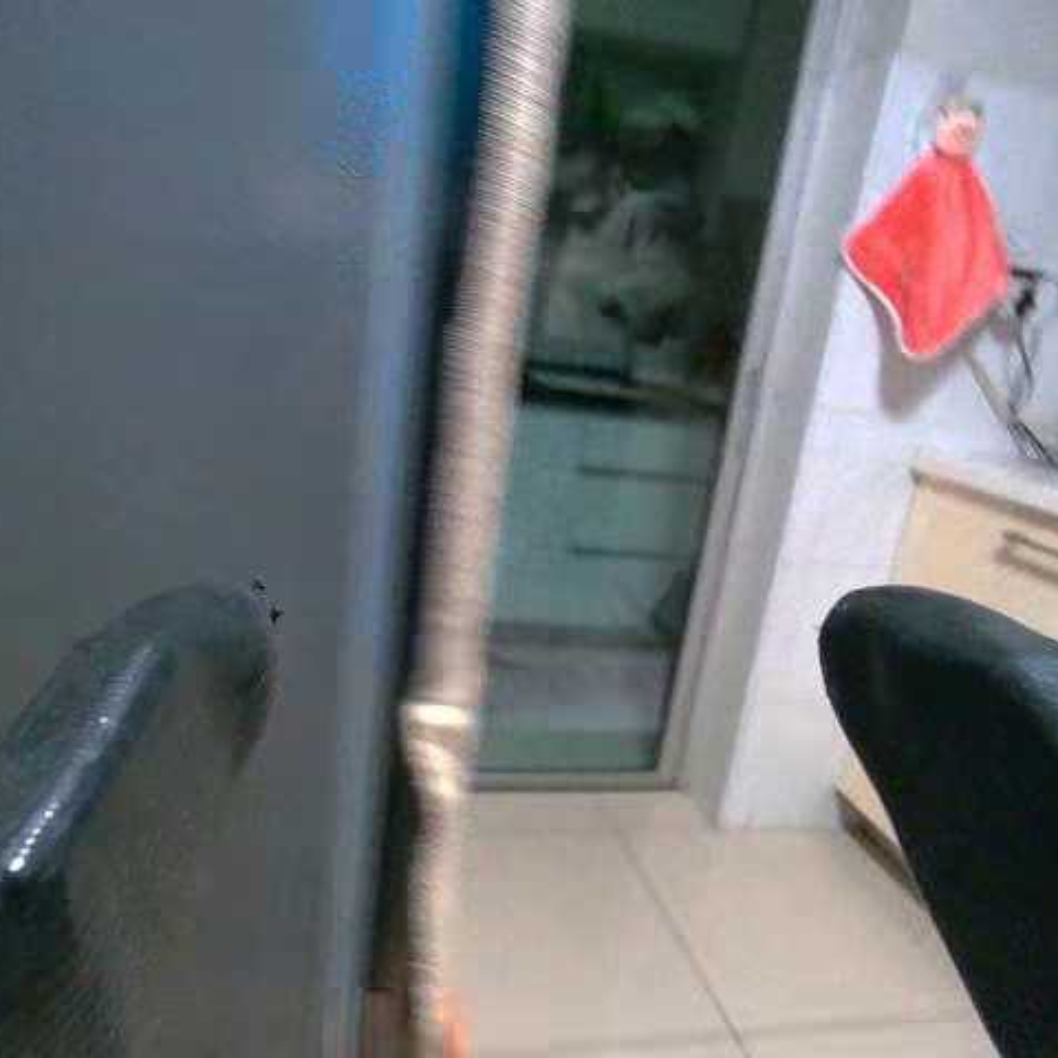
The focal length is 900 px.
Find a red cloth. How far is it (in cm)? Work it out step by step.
Pixel: (931, 254)
Opposite edges: (884, 305), (989, 201)
Size in the image = √((989 − 884)² + (305 − 201)²) = 148 px
Real size ≈ 19.0 cm
Depth = focal length × real size ÷ size in the image = 900 × 19.0 ÷ 148 = 115.5 cm
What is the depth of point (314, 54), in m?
0.218
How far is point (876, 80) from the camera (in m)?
1.197
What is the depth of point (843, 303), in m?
1.253
